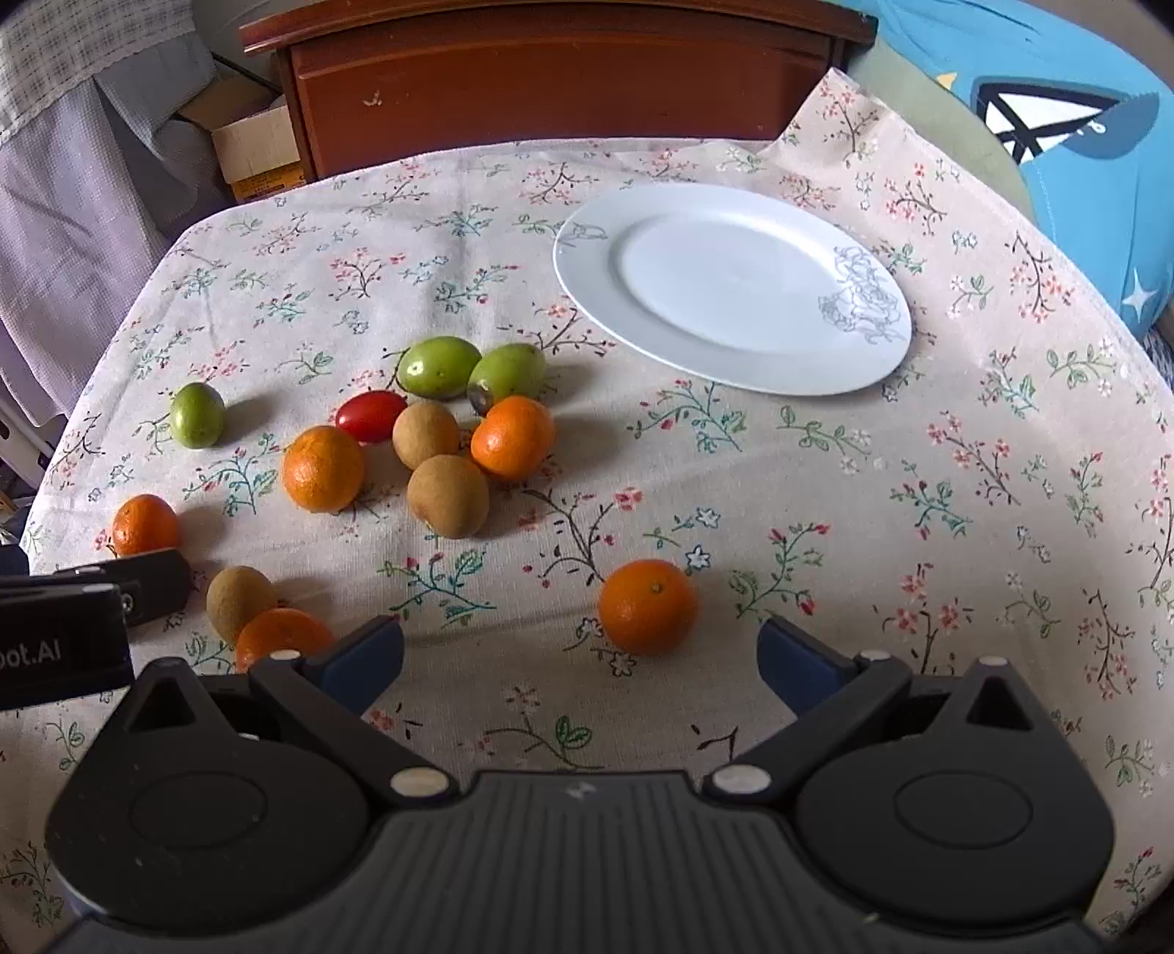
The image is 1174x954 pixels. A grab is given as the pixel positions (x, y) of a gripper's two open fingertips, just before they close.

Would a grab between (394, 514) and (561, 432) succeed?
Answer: Yes

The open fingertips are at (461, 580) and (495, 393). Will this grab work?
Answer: No

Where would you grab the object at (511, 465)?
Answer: [[448, 446], [529, 518]]

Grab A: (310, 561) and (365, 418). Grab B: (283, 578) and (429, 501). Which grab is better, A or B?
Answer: A

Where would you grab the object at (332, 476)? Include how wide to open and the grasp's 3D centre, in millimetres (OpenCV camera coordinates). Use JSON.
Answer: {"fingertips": [[274, 520], [389, 447]], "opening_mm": 55, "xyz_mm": [-96, -4, 196]}

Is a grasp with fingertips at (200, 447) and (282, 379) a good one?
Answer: No

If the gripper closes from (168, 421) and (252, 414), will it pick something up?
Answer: Yes

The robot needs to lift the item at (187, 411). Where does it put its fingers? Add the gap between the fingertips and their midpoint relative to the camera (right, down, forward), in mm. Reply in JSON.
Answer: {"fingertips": [[164, 460], [244, 393]], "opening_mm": 52, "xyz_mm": [-180, -32, 215]}

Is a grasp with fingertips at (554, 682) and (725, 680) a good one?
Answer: No

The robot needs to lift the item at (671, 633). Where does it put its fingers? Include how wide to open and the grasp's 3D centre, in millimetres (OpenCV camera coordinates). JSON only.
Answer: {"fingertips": [[566, 595], [721, 640]], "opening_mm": 51, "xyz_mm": [20, 39, 169]}

